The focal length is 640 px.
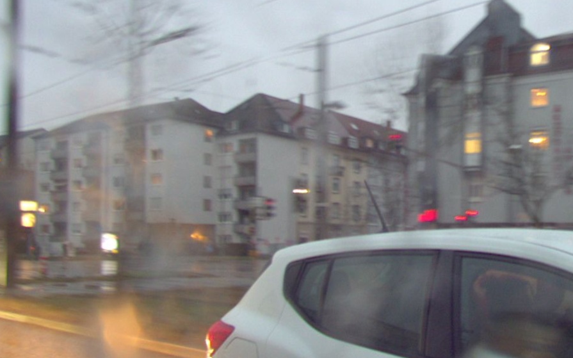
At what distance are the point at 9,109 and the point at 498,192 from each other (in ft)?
121

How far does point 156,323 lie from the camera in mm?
10366

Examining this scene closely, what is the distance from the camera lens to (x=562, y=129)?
143 feet

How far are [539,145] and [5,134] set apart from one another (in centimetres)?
3823

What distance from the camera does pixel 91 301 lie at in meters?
16.1

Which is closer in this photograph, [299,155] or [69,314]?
[69,314]

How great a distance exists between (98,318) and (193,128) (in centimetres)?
6606

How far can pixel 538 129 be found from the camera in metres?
44.8

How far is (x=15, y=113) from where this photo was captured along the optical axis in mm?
15903

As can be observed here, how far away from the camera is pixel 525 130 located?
1795 inches

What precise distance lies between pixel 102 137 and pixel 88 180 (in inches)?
215

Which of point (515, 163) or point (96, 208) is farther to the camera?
point (96, 208)

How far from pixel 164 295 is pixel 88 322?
717cm

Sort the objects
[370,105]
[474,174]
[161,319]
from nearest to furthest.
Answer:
[161,319] → [370,105] → [474,174]

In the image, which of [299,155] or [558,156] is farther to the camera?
[299,155]

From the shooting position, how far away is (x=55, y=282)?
25806 millimetres

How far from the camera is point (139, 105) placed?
12.5 meters

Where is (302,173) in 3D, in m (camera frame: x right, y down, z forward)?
(2.24, -0.58, 79.87)

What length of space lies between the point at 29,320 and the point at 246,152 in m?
65.7

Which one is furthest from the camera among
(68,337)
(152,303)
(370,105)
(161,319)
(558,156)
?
(558,156)

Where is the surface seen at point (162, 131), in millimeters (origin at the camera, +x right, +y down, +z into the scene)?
(-13267, -4976, 74594)

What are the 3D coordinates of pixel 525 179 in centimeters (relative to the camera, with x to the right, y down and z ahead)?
(1766, -3, 4510)

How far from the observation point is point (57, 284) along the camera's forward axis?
24620 millimetres
